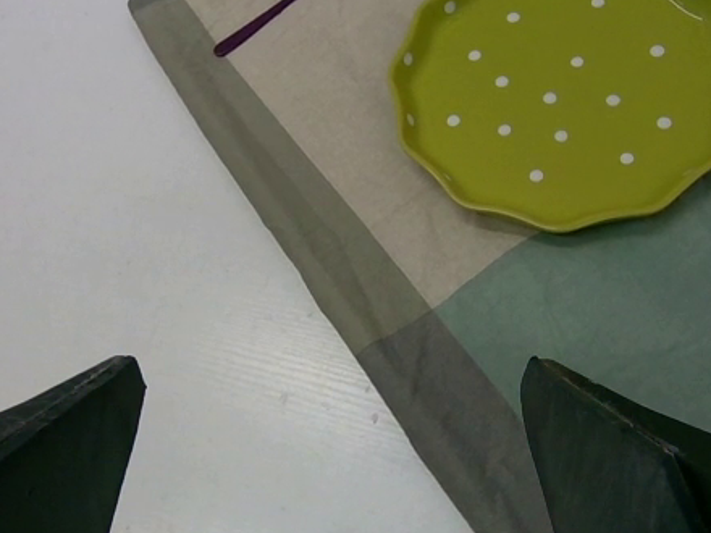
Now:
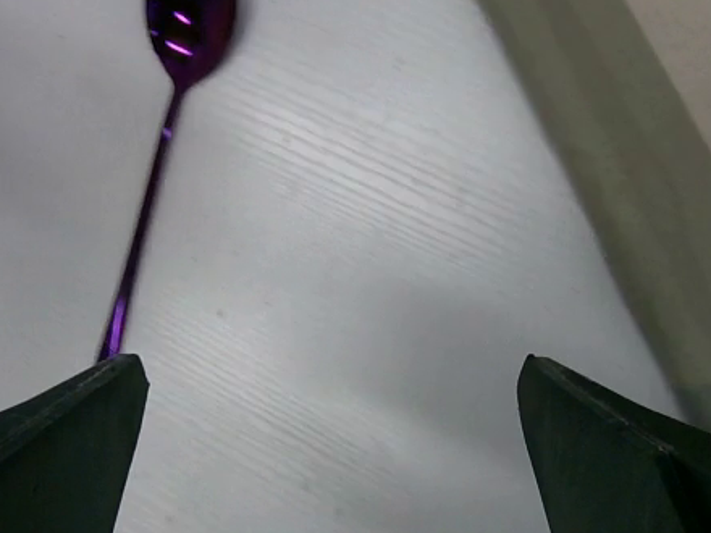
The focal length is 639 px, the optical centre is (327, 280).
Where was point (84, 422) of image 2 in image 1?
on the gripper
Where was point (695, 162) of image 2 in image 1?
[351, 224]
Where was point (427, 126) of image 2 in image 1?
[204, 238]
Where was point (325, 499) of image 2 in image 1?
[154, 487]
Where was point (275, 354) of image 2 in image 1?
hidden
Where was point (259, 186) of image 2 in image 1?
[112, 292]
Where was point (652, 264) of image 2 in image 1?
[333, 286]
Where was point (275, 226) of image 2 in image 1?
[121, 314]
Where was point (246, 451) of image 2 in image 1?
hidden
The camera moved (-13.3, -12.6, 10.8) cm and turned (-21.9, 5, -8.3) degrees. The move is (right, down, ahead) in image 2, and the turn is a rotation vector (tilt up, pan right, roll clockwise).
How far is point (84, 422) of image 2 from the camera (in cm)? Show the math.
In image 1: it moves with the camera, so can't triangulate
Depth ≈ 11.5 cm
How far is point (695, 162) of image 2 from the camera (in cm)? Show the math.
In image 1: (351, 224)
Lens distortion: small
Without the rotation = (351, 224) rotated by (21.9, -5, 8.3) degrees = (322, -43)
Parallax in x = 322 - 695 = -373 px
Pixels from centre = 322 - 327 = -5 px
Depth = (focal length × move right - pixels from centre × move ahead) / parallax = (639 × (-13.3) - (-5) × 10.8) / (-373) = (-8498.7 - (-54)) / (-373) = -8444.7 / (-373) = 22.6 cm
